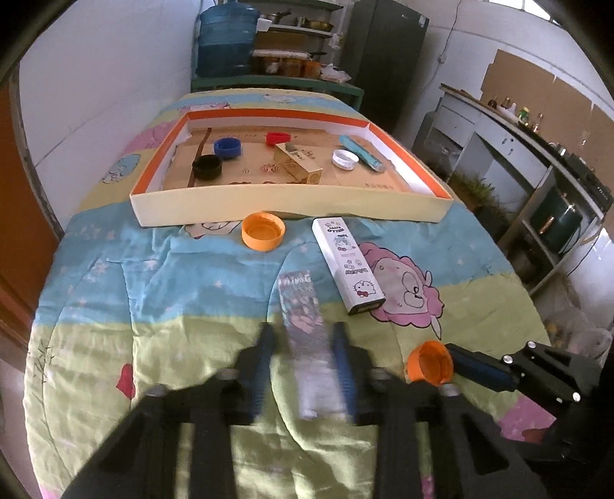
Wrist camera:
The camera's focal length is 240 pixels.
Work out how far point (411, 308) is from the camera's viewpoint. approx. 0.152 m
Point (229, 363) or point (280, 92), farther from camera? point (280, 92)
From where this photo was taken, how far away is point (347, 261)? approx. 0.155 m
How far from point (477, 256) is point (477, 401)? approx. 0.162 m
How far is point (477, 256) from me, looking through this camera? approx. 0.210 m
